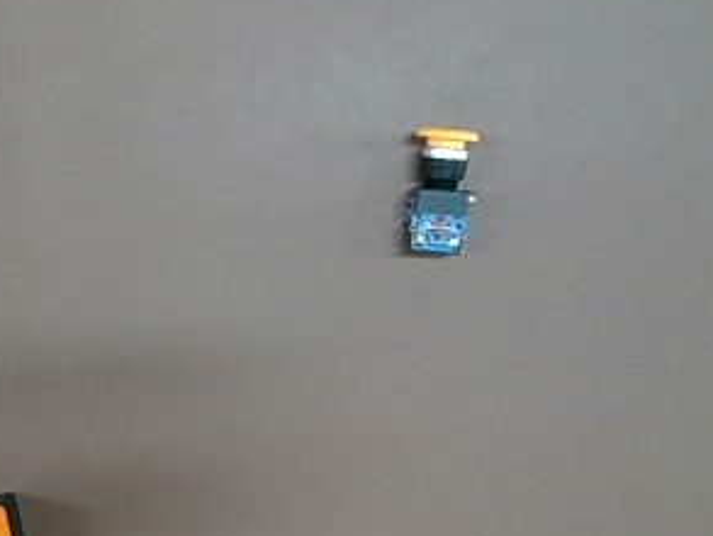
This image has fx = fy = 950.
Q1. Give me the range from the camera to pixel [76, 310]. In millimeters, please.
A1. 607mm.

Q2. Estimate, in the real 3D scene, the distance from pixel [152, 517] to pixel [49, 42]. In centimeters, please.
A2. 32.3cm.

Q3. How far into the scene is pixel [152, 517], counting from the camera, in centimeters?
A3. 62.3cm.

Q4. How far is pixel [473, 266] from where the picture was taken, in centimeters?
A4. 63.7cm.

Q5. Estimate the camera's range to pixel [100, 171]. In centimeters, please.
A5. 60.3cm.

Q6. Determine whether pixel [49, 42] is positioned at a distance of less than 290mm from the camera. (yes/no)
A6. No.

